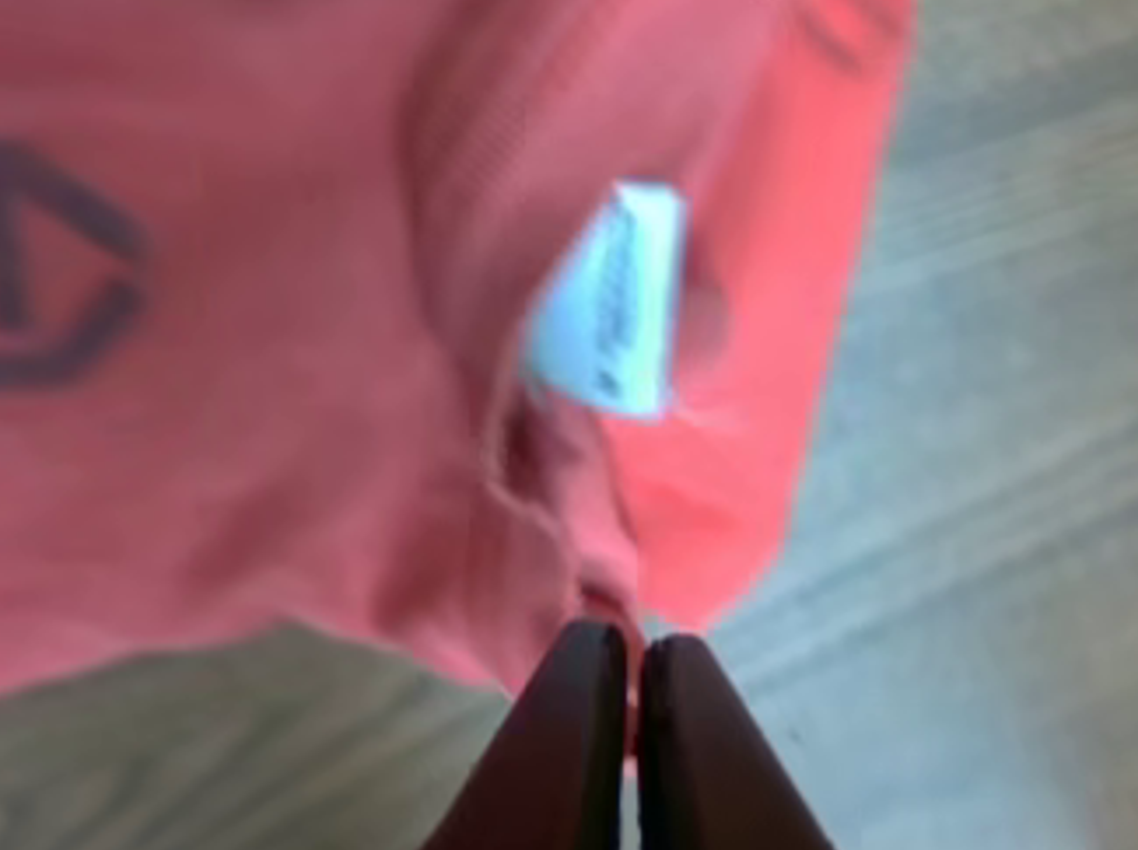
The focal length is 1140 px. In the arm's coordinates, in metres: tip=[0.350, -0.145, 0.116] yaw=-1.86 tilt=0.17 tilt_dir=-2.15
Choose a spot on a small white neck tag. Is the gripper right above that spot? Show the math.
Small white neck tag: pixel (604, 330)
Where the gripper would land: (563, 319)
Gap right in the picture ≈ 0.005 m
Gap up in the picture ≈ 0.000 m
Picture right, in the arm's axes = (cos(yaw), sin(yaw)) = (cos(-1.86), sin(-1.86)) = (-0.285, -0.958)
Picture up, in the arm's axes = (-sin(yaw), cos(yaw)) = (0.958, -0.285)
Move = gap right · picture right + gap up · picture up = 0.005 · (-0.285, -0.958) + 0.000 · (0.958, -0.285) = (-0.001, -0.005) m
New position = tip + move = (0.350, -0.145) + (-0.001, -0.005) = (0.349, -0.150) m
Length of the move = √((-0.001)² + (-0.005)²) = 0.005 m
Lined up (within 0.02 m)? 0.005 < 0.02, so yes
